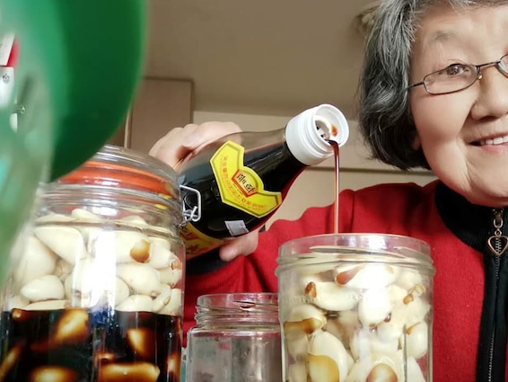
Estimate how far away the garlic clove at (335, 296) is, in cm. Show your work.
Opposite edges: (305, 288), (356, 305)
Physical span ≈ 3.5 cm
Span in pixels = √((356 − 305)² + (305 − 288)²) = 54 px
Focal length ≈ 610 px
Depth = focal length × physical span ÷ span in pixels = 610 × 3.5 ÷ 54 = 39.5 cm
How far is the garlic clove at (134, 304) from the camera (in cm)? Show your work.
Opposite edges: (116, 306), (152, 306)
Physical span ≈ 2.3 cm
Span in pixels = 152 − 116 = 36 px
Depth = focal length × physical span ÷ span in pixels = 610 × 2.3 ÷ 36 = 39.0 cm
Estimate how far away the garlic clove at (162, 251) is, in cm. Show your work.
Opposite edges: (158, 237), (158, 269)
Physical span ≈ 2.2 cm
Span in pixels = 269 − 237 = 32 px
Depth = focal length × physical span ÷ span in pixels = 610 × 2.2 ÷ 32 = 41.9 cm
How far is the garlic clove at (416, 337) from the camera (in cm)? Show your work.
Opposite edges: (416, 324), (418, 358)
Physical span ≈ 2.4 cm
Span in pixels = √((418 − 416)² + (358 − 324)²) = 34 px
Depth = focal length × physical span ÷ span in pixels = 610 × 2.4 ÷ 34 = 43.1 cm
